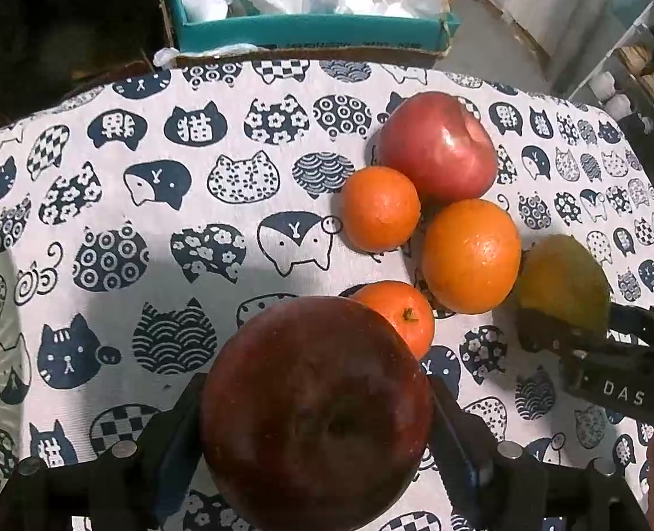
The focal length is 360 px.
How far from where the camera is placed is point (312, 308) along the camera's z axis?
9.2cm

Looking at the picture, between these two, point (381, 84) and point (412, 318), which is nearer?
point (412, 318)

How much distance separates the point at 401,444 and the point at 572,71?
1.55m

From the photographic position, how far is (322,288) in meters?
0.19

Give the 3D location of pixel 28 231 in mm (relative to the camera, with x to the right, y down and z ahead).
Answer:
(-166, -22, 145)

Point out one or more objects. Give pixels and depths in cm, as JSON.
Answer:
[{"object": "dark red apple", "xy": [318, 416], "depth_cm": 7.3}]

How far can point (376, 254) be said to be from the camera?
0.20 metres

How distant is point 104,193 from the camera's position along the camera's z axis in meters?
0.16

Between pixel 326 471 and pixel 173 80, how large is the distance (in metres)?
0.23

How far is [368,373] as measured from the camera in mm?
81

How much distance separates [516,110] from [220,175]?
26.7 cm

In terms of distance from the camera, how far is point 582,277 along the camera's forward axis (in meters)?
0.17

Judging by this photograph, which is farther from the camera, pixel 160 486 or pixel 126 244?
pixel 126 244

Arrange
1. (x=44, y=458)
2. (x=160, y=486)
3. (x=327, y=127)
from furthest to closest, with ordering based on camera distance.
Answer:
(x=327, y=127)
(x=44, y=458)
(x=160, y=486)

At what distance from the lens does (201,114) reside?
0.20 m

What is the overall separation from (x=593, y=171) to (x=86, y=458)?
0.48 metres

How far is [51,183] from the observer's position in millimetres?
156

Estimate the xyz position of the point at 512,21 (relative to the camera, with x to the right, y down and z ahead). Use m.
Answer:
(0.897, -1.183, 1.231)
